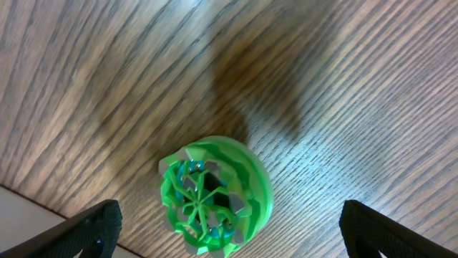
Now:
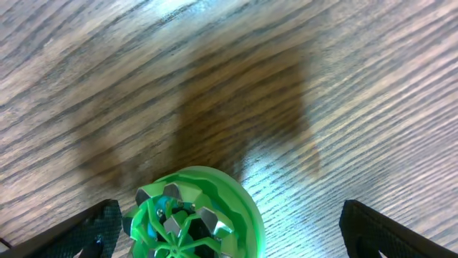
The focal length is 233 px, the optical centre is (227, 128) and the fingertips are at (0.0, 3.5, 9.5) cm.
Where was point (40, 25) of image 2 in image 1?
[65, 63]
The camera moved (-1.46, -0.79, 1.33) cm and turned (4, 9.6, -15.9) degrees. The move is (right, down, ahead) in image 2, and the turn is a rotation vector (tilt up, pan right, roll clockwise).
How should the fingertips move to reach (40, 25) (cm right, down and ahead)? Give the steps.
Match in image 1: (65, 63)
Lens distortion: small
Without the rotation = (65, 63) rotated by (-4, -9.6, 15.9) degrees = (31, 21)
Shift in x = 31 - 40 = -9 px, too small to triangulate
Depth ≈ 8.3 cm
Right of the camera = (x - centre x) * depth / focal length = (40 - 227) * 8.3 / 233 = -6.7 cm
Down from the camera = (y - centre y) * depth / focal length = (25 - 128) * 8.3 / 233 = -3.7 cm
Offset = (right, down, depth) - fingertips = (-6.7, -3.7, 8.3) - (0.0, 3.5, 9.5) = (-6.7, -7.2, -1.2) cm
Would closing now pinch that exact spot? no
